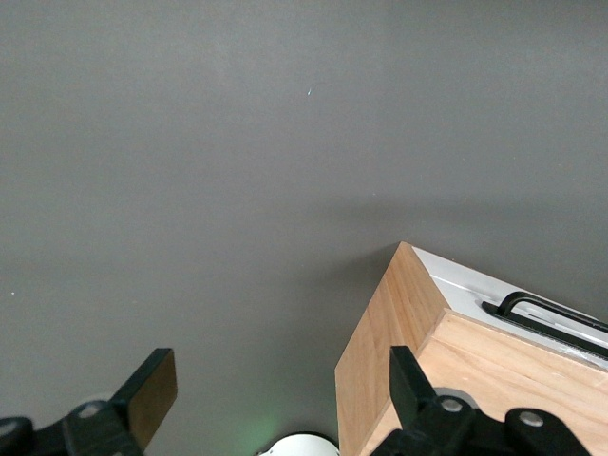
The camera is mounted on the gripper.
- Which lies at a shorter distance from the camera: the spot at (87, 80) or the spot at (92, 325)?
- the spot at (87, 80)
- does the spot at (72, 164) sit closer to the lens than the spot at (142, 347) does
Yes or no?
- yes
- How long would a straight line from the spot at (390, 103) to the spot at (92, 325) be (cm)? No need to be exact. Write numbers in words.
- sixty centimetres
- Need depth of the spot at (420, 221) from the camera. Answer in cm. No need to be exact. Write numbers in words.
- fifty-five centimetres
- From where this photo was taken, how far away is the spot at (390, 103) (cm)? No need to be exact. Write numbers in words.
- fifty centimetres
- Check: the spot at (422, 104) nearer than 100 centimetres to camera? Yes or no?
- yes
